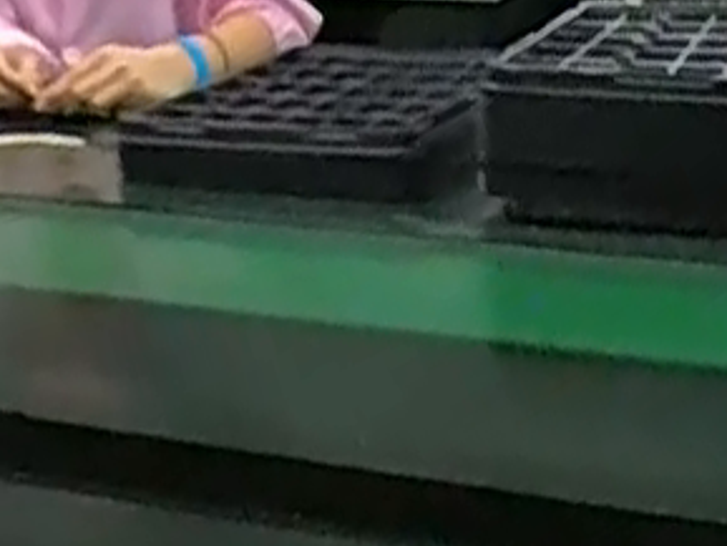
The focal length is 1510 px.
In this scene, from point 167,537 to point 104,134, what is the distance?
0.658 m

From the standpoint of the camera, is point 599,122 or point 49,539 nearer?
point 49,539

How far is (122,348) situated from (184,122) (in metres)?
0.260

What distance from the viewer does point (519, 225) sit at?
100.2cm

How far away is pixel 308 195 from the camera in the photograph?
1.128 meters

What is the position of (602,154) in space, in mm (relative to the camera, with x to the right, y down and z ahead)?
(160, -79, 1015)

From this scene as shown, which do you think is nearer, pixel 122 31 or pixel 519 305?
pixel 519 305

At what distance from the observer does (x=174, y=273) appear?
3.628 feet

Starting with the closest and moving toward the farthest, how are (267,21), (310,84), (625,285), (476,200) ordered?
1. (625,285)
2. (476,200)
3. (310,84)
4. (267,21)

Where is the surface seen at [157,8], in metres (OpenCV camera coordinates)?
(-0.224, -0.287, 1.673)

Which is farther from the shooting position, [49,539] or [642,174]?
[642,174]

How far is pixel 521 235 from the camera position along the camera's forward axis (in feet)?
3.282

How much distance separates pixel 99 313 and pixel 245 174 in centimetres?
23.9

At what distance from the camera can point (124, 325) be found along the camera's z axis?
0.949 m

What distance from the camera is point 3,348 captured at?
103.5cm

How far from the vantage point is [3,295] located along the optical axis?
985 mm

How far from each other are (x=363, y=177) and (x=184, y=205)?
0.135 metres

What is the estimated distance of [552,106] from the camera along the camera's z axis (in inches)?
39.92

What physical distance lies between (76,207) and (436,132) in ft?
0.896

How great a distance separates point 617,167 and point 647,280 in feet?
0.372

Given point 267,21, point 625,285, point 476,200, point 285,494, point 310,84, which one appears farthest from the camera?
point 267,21

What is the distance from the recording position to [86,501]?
698 millimetres

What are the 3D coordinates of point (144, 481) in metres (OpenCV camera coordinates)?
(-0.102, 0.097, 0.700)
